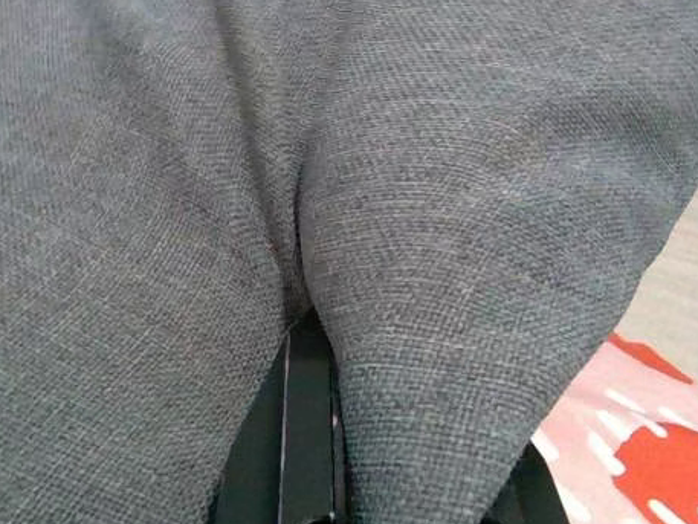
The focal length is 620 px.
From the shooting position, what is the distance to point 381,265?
0.079m

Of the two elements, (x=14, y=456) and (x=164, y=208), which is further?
(x=164, y=208)

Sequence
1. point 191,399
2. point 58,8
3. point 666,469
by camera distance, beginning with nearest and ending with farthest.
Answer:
1. point 191,399
2. point 58,8
3. point 666,469

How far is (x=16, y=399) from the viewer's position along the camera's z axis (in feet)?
0.264

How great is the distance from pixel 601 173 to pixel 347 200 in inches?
1.40

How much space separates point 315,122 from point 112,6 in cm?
5.3

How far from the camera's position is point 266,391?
3.09 inches

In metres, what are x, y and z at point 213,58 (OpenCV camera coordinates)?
(-0.026, -0.039, 0.117)

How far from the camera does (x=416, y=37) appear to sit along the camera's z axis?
9.7 centimetres

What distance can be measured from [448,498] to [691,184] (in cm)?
7.3

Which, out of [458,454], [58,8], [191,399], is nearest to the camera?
[458,454]

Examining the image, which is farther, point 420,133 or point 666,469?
point 666,469

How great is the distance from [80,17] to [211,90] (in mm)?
35

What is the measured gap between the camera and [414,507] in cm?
6.3

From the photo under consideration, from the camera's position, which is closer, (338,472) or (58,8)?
(338,472)

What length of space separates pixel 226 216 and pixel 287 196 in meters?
0.011

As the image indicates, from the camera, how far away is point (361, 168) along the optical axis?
8.8cm

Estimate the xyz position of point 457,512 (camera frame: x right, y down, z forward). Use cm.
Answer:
(1.1, 2.5, 6.3)

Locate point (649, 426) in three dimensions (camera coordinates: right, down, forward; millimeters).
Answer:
(119, 65, 255)

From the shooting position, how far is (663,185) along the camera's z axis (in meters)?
0.098

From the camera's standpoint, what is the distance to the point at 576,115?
0.091 meters

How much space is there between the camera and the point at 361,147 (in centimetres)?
9.0

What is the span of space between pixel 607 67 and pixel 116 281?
0.081 metres
